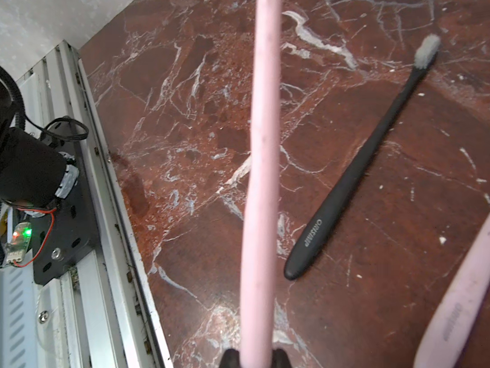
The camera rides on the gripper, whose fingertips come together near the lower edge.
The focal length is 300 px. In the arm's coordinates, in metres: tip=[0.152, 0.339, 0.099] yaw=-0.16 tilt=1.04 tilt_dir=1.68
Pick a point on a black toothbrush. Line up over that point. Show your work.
Black toothbrush: at (320, 227)
Going straight down, the gripper lands at: (319, 367)
Error right in the picture: about 0.010 m
Error up in the picture: about 0.072 m
Picture right, in the arm's axes = (cos(yaw), sin(yaw)) = (cos(-0.16), sin(-0.16)) = (0.987, -0.159)
Picture up, in the arm's axes = (-sin(yaw), cos(yaw)) = (0.159, 0.987)
Move = error right * picture right + error up * picture up = 0.010 * (0.987, -0.159) + 0.072 * (0.159, 0.987) = (0.021, 0.069) m
Target = tip + move = (0.152, 0.339) + (0.021, 0.069) = (0.173, 0.408) m
Distance to move = sqrt(0.021^2 + 0.069^2) = 0.072 m
Lined up already (within 0.02 m)? 0.072 >= 0.02, so no
